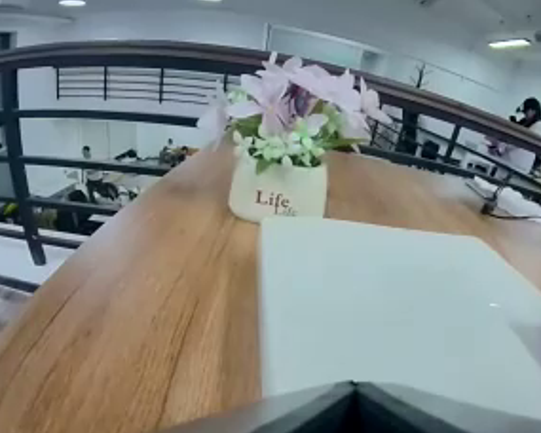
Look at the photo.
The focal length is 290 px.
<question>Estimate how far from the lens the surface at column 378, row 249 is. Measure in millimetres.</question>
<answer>215 millimetres or so.</answer>
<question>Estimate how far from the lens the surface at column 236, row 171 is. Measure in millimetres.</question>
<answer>361 millimetres or so.</answer>
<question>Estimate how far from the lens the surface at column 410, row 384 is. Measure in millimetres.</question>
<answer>112 millimetres or so.</answer>
